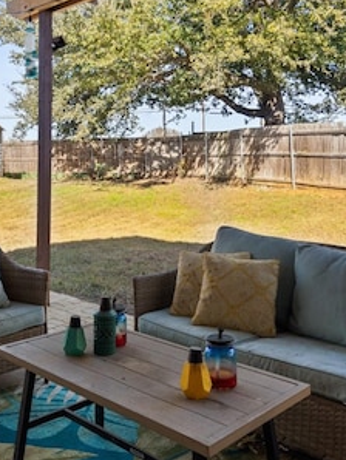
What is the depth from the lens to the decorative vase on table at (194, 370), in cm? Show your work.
Opposite edges: (196, 347), (196, 400)
True size parallel to the image plane ~ 17.1 cm
Size in the image = 400 - 347 = 53 px
Focal length ~ 500 px
Distance from the camera = focal length * true size / size in the image = 500 * 17.1 / 53 = 161.3 cm
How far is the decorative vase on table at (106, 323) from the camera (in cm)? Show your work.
Opposite edges: (105, 296), (103, 356)
True size parallel to the image plane ~ 24.4 cm
Size in the image = sqrt((105 - 103)**2 + (356 - 296)**2) = 60 px
Distance from the camera = focal length * true size / size in the image = 500 * 24.4 / 60 = 203.3 cm
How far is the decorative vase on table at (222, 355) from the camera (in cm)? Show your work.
Opposite edges: (219, 328), (231, 389)
True size parallel to the image plane ~ 21.3 cm
Size in the image = sqrt((231 - 219)**2 + (389 - 328)**2) = 62 px
Distance from the camera = focal length * true size / size in the image = 500 * 21.3 / 62 = 171.8 cm
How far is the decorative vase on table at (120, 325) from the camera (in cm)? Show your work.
Opposite edges: (115, 297), (118, 347)
True size parallel to the image plane ~ 21.0 cm
Size in the image = sqrt((118 - 115)**2 + (347 - 297)**2) = 50 px
Distance from the camera = focal length * true size / size in the image = 500 * 21.0 / 50 = 210.0 cm
